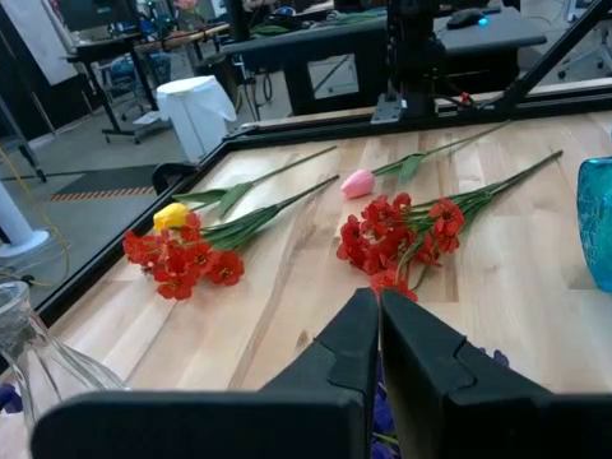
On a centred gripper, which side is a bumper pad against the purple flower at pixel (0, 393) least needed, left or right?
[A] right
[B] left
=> [A]
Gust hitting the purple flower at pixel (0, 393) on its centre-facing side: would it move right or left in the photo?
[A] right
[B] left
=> [B]
